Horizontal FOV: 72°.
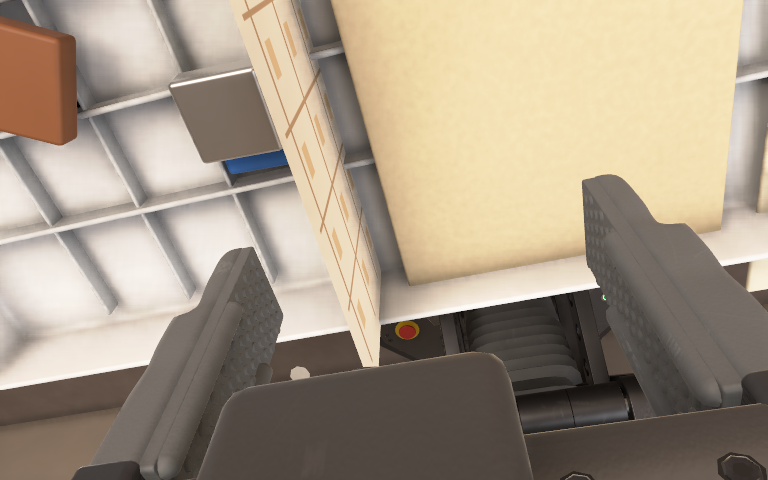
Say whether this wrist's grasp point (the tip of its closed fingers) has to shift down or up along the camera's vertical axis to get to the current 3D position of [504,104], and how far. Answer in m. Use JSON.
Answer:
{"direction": "up", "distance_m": 0.079}

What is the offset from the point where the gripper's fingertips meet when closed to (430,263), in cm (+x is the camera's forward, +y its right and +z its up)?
(19.1, 2.0, -1.2)

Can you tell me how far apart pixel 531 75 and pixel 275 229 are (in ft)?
0.635

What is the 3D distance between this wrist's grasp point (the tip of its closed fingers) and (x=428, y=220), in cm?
17.6

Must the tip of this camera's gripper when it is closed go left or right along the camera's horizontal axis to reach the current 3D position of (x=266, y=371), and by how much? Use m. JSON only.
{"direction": "left", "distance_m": 0.043}

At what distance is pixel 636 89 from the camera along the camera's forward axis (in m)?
0.286

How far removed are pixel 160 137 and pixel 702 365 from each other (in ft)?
1.069

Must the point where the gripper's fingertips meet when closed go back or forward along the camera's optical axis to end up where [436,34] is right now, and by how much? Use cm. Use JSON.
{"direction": "forward", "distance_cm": 11.6}

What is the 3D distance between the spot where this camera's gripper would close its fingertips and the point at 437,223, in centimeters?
17.7

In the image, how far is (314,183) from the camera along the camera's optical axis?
0.809 feet

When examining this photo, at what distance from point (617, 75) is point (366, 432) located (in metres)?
0.285

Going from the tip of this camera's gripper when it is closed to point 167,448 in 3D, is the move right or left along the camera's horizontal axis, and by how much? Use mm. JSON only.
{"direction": "left", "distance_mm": 51}

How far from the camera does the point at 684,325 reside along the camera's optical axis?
9.2 cm

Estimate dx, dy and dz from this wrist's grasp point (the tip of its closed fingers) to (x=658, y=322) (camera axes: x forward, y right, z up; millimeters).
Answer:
(-62, 39, -11)

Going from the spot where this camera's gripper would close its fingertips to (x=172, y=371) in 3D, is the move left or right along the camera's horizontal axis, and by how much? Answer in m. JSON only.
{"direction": "left", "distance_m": 0.056}

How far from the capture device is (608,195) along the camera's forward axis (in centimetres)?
13.3

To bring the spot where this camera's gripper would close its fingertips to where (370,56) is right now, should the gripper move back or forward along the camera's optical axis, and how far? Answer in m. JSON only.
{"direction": "forward", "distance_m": 0.122}

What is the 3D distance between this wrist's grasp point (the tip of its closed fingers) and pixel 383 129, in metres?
0.159

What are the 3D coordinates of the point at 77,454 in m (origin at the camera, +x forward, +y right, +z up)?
(1.432, -0.830, -0.581)

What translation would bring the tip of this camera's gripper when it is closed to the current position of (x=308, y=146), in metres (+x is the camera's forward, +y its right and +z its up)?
(0.091, -0.046, 0.048)
